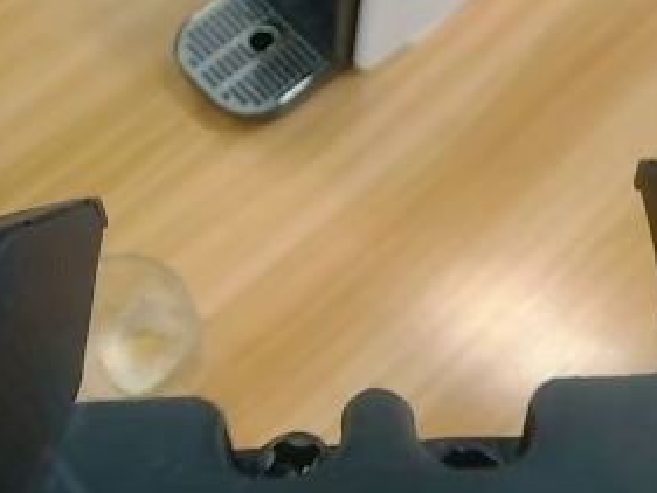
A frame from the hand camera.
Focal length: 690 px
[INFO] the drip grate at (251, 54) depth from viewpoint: 17.5 inches.
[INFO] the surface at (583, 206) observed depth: 17.7 inches.
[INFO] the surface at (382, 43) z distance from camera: 17.6 inches.
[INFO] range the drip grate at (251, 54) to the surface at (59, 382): 14.3 inches.
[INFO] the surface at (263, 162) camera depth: 17.7 inches.
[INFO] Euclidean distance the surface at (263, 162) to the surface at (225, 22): 3.6 inches.
